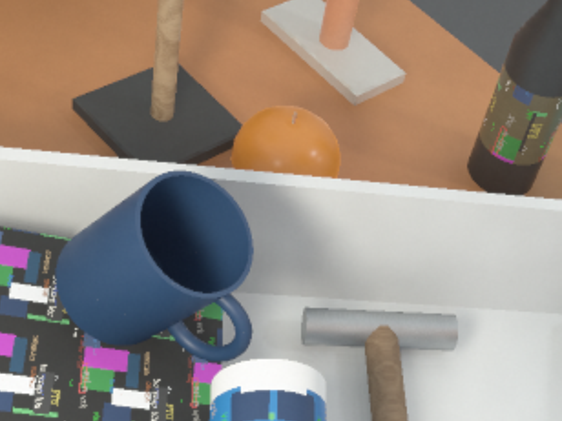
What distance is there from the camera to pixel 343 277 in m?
0.823

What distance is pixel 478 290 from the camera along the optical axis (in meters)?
0.836

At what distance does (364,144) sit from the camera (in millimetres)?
960

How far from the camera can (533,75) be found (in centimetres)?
84.7

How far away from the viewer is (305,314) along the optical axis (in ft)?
2.626

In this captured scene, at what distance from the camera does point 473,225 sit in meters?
0.780

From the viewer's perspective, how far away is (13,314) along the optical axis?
0.696 m

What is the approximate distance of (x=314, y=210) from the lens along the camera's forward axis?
0.768m
